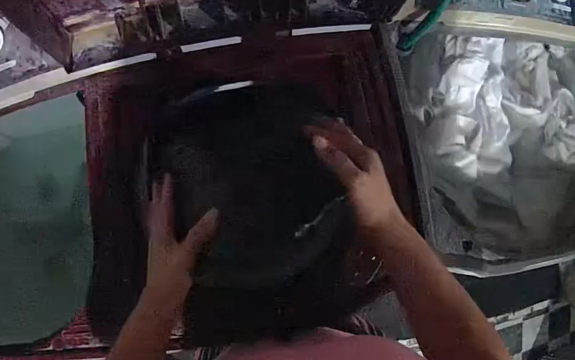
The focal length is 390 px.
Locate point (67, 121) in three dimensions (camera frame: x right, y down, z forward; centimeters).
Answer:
(-50.1, -14.8, 78.0)

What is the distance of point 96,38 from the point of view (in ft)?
1.35

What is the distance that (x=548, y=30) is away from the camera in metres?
0.55

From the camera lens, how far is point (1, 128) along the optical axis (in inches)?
27.89

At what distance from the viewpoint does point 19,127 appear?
28.79 inches

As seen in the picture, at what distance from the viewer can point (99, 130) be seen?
48.2 cm

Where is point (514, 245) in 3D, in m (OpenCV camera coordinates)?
(0.407, 0.104, 0.594)

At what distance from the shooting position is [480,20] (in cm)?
53.3

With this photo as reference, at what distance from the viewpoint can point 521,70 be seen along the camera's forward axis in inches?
27.60

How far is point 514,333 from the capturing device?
54.13 inches

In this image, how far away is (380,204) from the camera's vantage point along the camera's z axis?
0.39 meters
